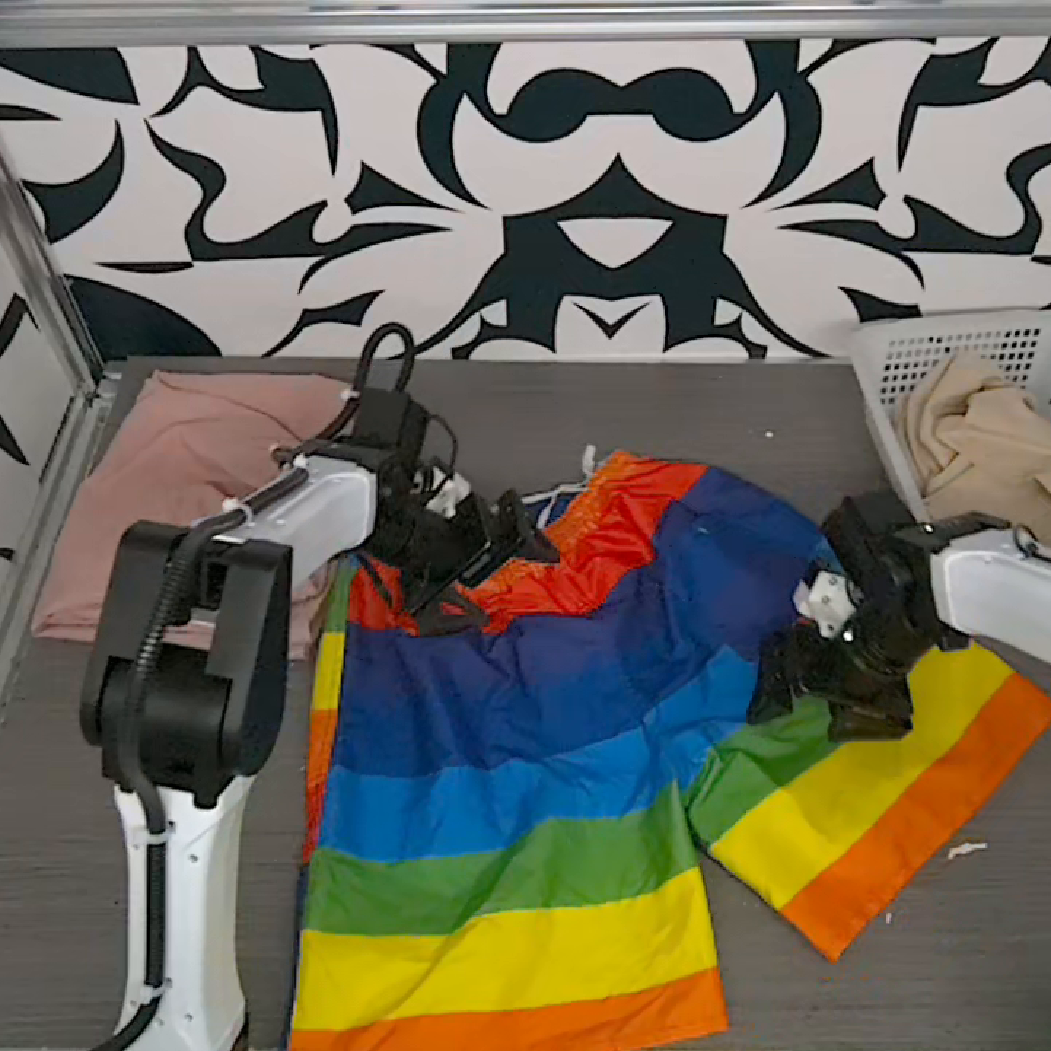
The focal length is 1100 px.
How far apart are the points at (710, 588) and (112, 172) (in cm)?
71.4
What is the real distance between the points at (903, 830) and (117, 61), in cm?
95.7
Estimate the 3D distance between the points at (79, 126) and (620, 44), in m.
0.520
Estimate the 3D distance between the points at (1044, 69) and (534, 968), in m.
0.902
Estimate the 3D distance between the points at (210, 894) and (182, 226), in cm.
75.0
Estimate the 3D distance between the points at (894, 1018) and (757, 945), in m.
0.109
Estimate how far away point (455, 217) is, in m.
1.145
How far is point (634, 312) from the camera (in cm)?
124.1
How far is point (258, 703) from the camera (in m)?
0.595
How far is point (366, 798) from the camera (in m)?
0.905
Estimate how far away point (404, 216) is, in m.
1.149
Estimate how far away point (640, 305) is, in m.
1.235
